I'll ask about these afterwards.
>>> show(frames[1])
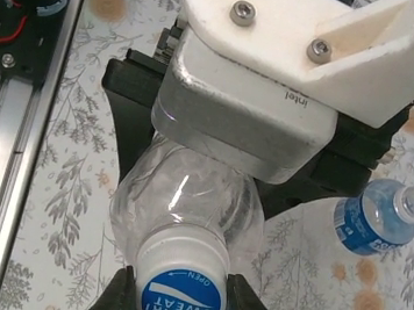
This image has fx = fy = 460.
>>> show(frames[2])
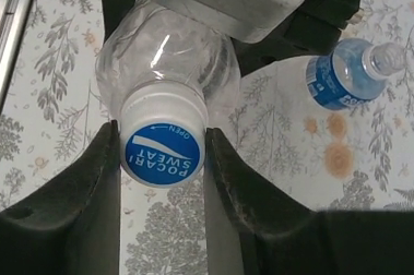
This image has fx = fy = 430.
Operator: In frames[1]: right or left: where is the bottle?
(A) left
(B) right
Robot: (B) right
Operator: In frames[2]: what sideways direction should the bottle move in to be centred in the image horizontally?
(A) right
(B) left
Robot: (B) left
